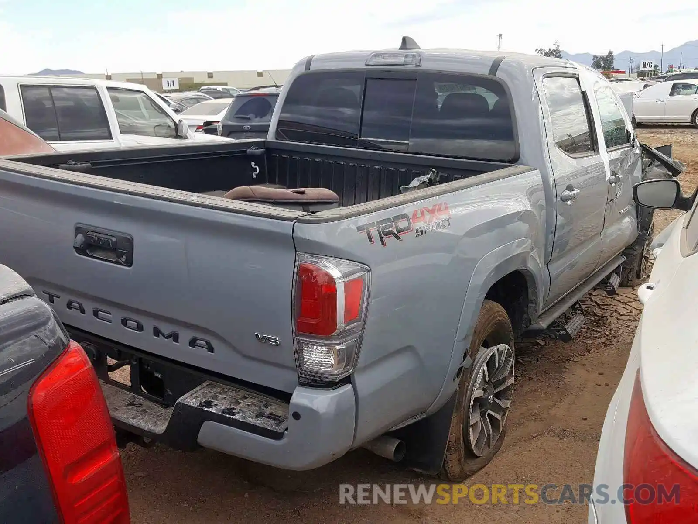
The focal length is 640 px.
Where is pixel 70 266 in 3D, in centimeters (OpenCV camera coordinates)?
(-117, 2, 268)

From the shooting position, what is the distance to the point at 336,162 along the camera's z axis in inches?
170

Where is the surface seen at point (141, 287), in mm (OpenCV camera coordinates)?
(-805, 97, 2465)

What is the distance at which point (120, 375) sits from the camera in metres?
3.96

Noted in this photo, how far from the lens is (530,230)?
3285 mm

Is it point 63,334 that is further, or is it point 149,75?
point 149,75

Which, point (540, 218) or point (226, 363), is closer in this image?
point (226, 363)

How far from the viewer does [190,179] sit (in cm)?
420

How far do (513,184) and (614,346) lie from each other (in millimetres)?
2410

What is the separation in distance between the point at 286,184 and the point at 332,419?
2.71 m

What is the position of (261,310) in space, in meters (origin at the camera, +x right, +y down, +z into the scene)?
(-0.30, 0.17, 2.20)

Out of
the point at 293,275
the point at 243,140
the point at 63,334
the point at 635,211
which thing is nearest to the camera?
the point at 63,334

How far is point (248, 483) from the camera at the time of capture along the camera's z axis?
3176 mm

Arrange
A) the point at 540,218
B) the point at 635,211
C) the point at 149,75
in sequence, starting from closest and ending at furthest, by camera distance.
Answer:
1. the point at 540,218
2. the point at 635,211
3. the point at 149,75

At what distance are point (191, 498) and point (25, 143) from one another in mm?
2585

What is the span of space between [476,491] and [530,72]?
7.66 ft

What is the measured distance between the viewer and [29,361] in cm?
140

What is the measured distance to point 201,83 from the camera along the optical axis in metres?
56.9

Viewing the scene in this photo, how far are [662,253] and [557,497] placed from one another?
128cm

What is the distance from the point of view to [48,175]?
272 cm

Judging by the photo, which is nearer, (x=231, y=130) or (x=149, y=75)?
(x=231, y=130)

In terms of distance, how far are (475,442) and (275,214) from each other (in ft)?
5.61

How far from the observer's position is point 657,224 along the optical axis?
9.23m
